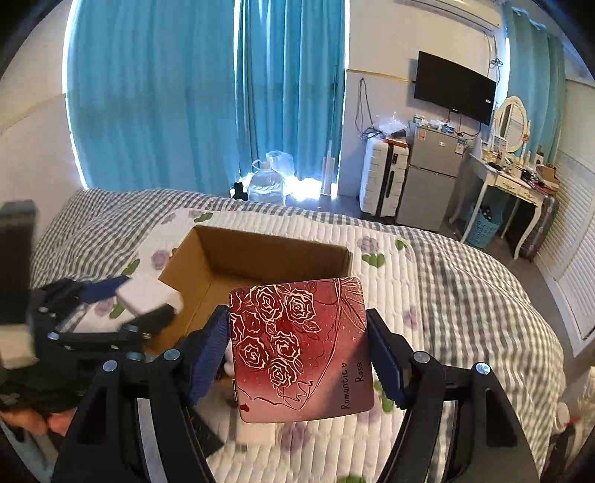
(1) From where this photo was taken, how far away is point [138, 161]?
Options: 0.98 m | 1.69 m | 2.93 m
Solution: 0.98 m
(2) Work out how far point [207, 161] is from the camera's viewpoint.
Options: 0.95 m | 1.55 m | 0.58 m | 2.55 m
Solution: 1.55 m
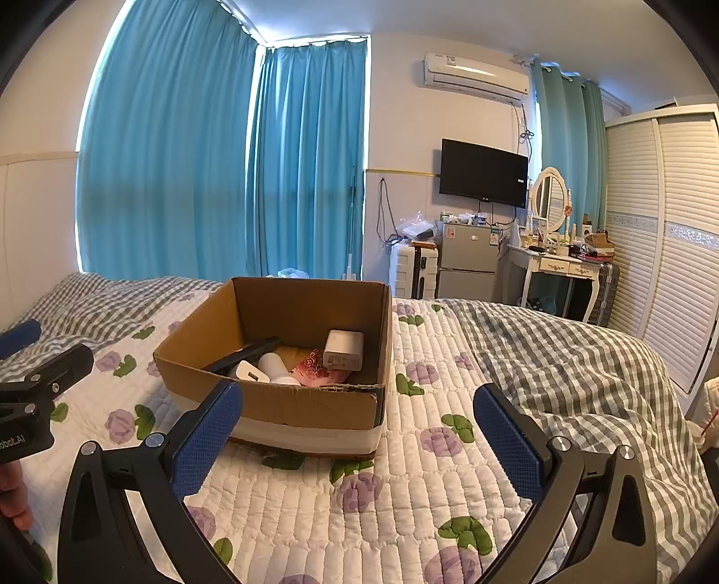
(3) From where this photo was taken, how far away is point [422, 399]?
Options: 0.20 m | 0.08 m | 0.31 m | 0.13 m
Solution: 0.31 m
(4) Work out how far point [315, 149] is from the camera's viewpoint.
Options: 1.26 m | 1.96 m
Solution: 1.96 m
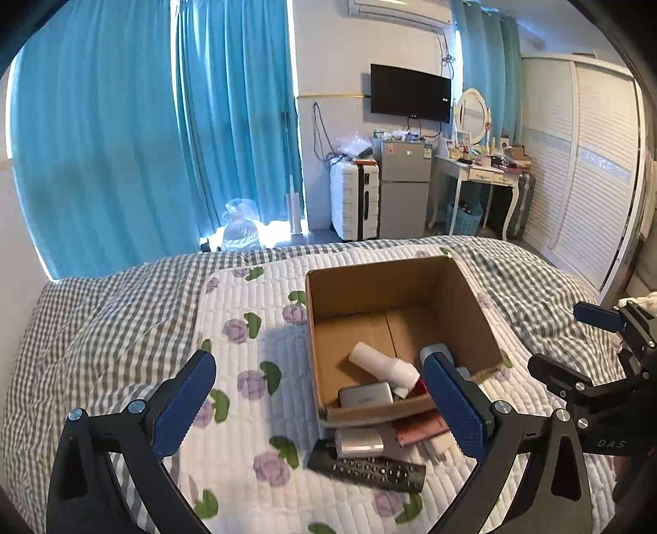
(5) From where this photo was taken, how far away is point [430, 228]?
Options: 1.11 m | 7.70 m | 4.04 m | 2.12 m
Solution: 2.12 m
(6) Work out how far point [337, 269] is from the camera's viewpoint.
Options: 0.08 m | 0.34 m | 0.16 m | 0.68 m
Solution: 0.34 m
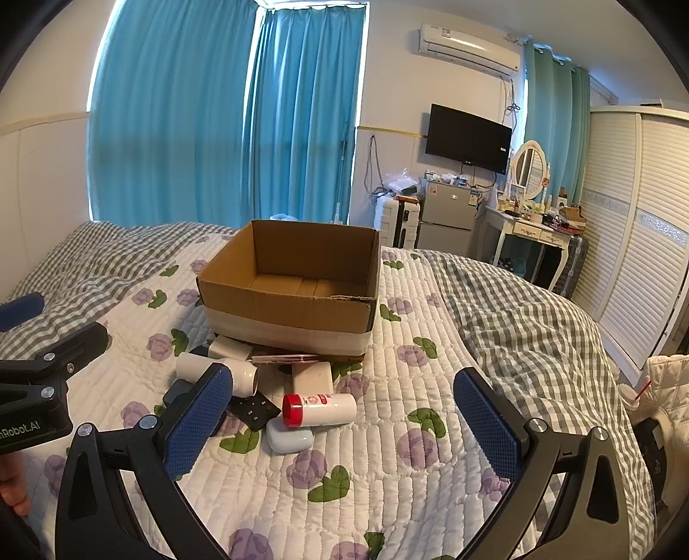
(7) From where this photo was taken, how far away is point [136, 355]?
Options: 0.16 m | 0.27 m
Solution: 0.27 m
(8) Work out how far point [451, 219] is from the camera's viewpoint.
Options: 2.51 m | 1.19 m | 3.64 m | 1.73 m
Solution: 1.73 m
